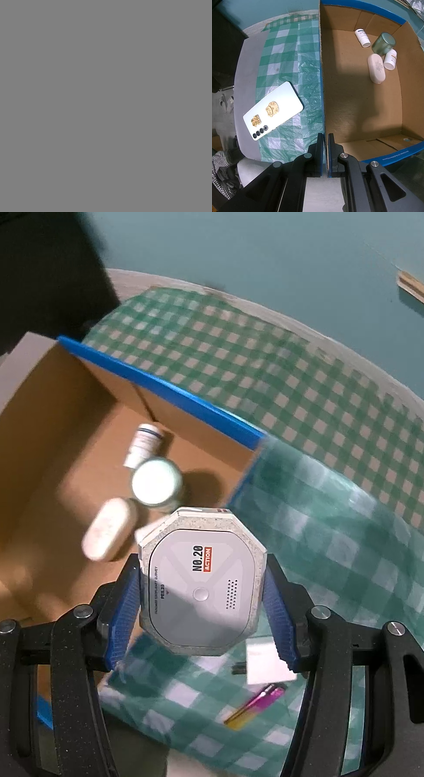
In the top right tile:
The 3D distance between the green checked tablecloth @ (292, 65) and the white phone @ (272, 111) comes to 4.5 inches.
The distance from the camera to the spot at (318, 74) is 8.5 inches.
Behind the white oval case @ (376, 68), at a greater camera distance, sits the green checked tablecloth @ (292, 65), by 1.4 inches.
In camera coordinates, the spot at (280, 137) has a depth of 8.4 inches.
